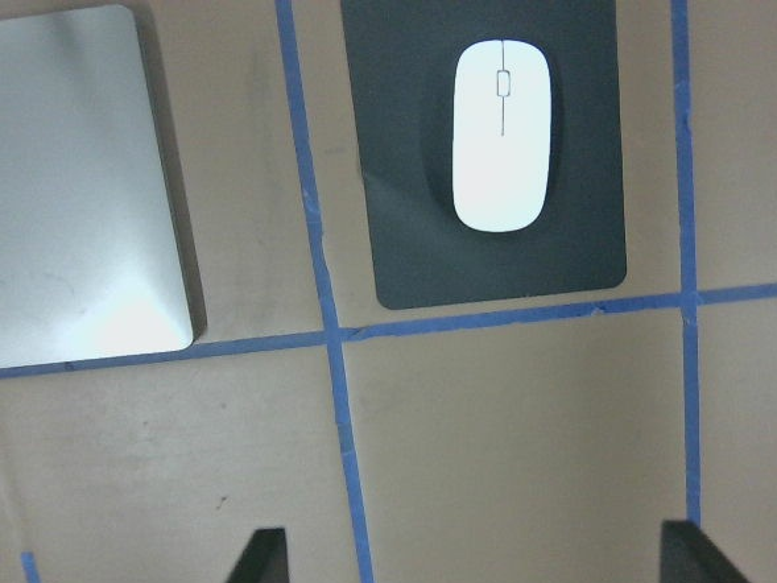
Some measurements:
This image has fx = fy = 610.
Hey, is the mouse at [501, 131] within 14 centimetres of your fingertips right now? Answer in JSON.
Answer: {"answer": false}
